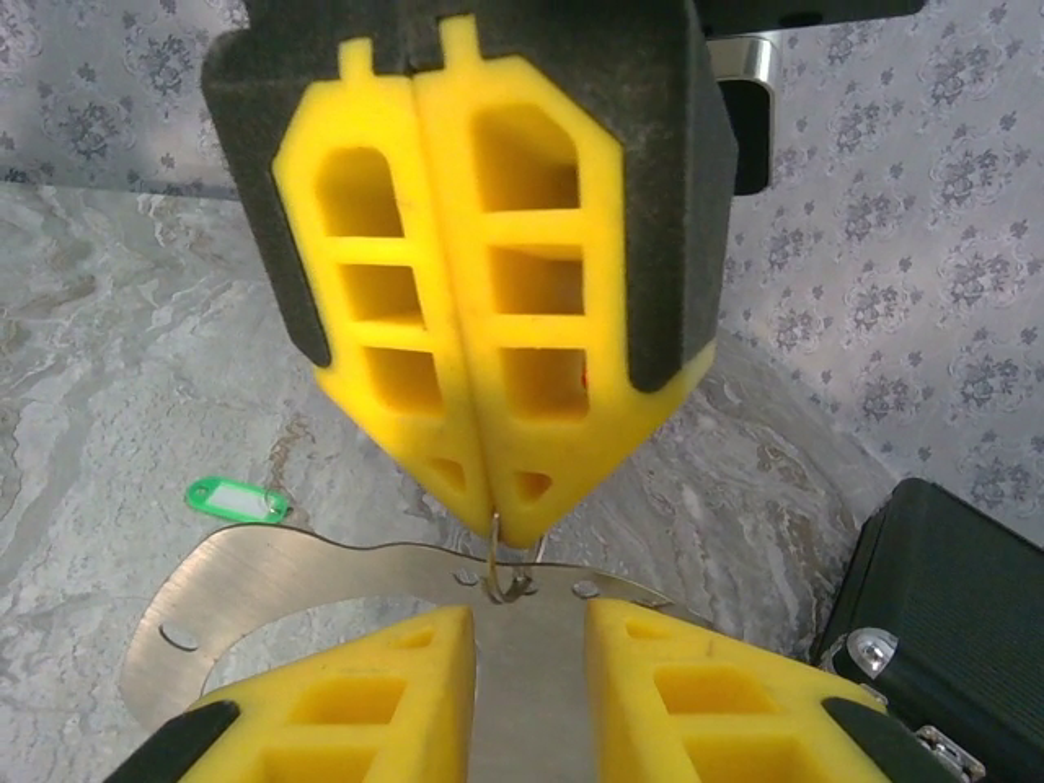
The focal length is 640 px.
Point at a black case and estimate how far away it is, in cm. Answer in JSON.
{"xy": [937, 620], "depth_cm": 30.5}
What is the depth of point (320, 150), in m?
0.065
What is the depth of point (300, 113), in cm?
6.3
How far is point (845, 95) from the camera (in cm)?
61.7
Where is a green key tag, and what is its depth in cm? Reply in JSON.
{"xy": [225, 498], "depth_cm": 31.7}
